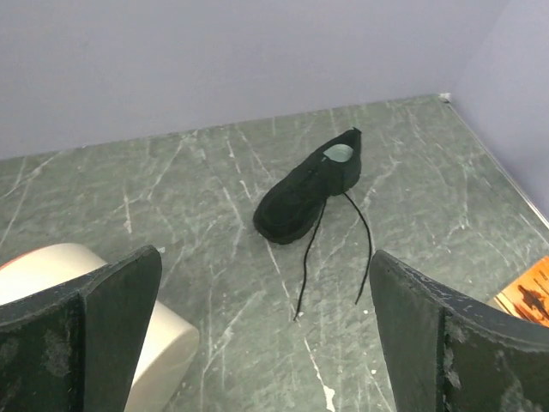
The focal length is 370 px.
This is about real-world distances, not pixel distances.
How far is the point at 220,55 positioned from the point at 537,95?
27.28 inches

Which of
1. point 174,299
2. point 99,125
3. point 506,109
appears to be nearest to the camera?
point 174,299

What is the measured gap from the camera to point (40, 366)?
0.246ft

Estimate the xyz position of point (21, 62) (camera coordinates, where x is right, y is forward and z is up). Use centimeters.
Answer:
(-39.7, 58.2, 22.6)

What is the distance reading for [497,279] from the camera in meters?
0.69

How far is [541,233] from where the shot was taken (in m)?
0.77

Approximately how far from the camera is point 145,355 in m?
0.32

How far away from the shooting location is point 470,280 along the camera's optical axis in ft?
2.25

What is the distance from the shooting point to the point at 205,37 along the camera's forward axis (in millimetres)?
654

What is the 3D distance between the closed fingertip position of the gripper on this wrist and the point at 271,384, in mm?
463

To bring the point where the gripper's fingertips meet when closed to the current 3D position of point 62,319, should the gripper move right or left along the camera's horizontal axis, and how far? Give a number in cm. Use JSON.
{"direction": "left", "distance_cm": 4.3}

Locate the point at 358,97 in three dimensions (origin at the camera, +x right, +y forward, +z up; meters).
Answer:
(0.209, 0.914, 0.268)

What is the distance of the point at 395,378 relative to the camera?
11.5 centimetres

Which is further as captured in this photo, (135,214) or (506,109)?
(506,109)

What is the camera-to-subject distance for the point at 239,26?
65.7 centimetres

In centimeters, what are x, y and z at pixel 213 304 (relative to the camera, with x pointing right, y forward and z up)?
(-9.9, 59.9, -15.9)

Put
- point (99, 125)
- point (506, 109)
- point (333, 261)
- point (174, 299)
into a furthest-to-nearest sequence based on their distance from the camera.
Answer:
point (506, 109) > point (99, 125) > point (333, 261) > point (174, 299)

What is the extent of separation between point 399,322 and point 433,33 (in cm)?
89.4

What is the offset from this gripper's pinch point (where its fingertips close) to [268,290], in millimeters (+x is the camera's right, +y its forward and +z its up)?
(-5, 474, -124)

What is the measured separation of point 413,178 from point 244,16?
1.567ft

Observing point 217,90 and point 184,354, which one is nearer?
point 184,354

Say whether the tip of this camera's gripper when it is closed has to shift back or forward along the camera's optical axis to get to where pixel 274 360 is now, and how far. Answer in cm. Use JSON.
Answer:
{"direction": "forward", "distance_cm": 41.3}

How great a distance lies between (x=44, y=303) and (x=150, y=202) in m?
0.63

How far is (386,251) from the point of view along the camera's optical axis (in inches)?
27.44

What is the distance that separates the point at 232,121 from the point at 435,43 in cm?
50.6

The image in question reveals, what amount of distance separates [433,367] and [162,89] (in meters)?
0.72

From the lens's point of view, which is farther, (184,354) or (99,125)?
(99,125)
